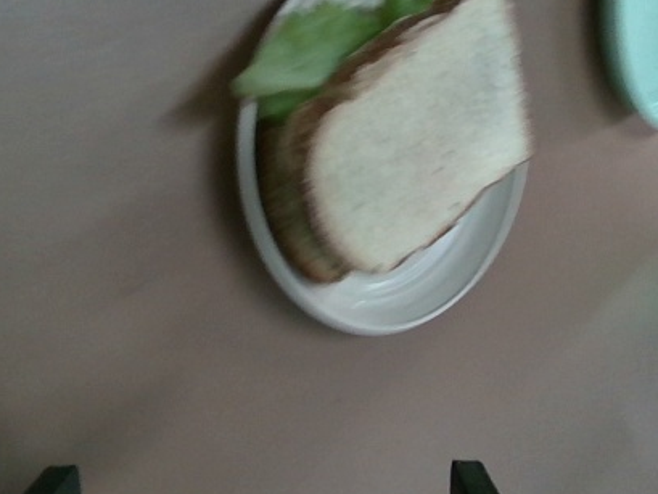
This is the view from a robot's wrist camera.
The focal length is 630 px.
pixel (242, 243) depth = 31.2 cm.
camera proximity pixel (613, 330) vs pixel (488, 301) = Pixel (488, 301).
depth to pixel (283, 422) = 34.2 cm.
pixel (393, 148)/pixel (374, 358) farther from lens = Pixel (374, 358).
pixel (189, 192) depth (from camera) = 29.0 cm.
